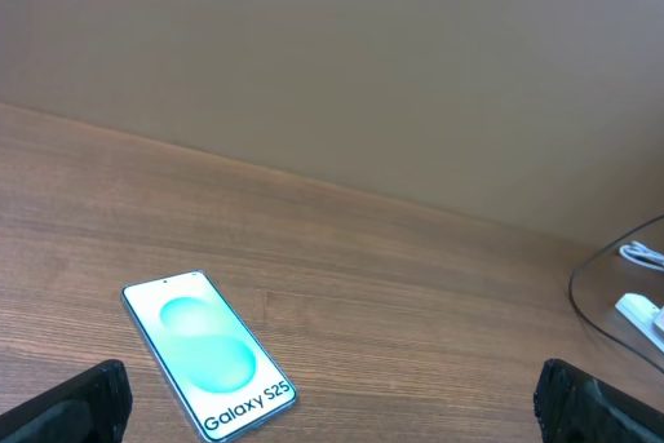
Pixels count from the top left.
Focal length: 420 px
Distance from the fingertips to the phone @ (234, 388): 8.1in.
